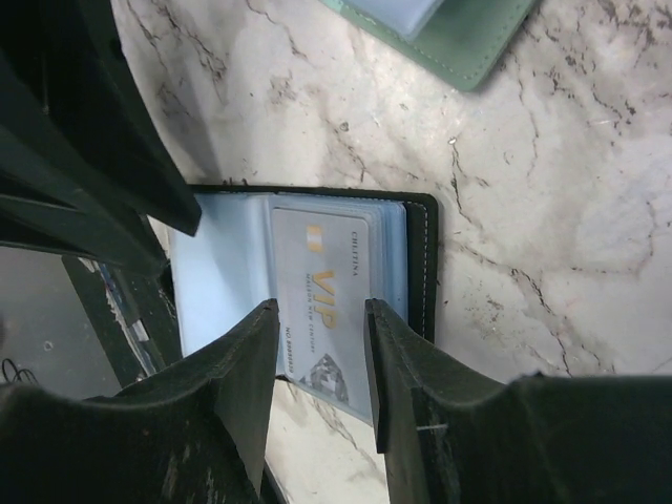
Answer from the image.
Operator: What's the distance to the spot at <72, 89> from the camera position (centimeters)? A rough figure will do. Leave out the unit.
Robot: 17
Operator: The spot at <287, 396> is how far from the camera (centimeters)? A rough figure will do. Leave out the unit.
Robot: 23
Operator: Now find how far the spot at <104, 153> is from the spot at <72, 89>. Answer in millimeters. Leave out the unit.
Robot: 28
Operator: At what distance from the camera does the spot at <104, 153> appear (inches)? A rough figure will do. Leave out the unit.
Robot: 7
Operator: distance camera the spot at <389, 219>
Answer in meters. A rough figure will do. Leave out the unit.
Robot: 0.15
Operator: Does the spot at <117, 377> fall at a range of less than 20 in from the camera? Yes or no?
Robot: Yes
